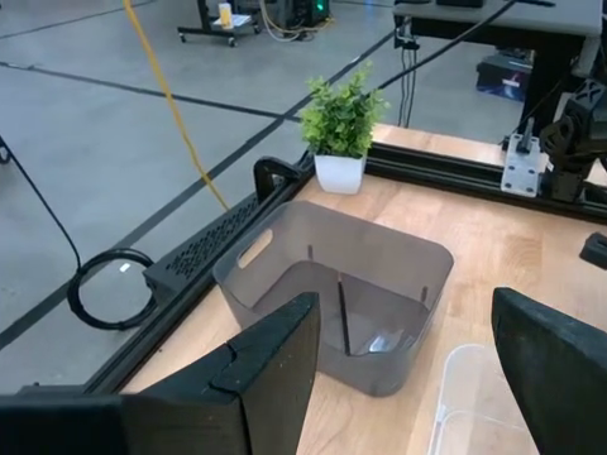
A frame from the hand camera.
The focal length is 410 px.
Are the gripper fingertips closer than 0.2 meters to the dark grey tray at (337,297)? no
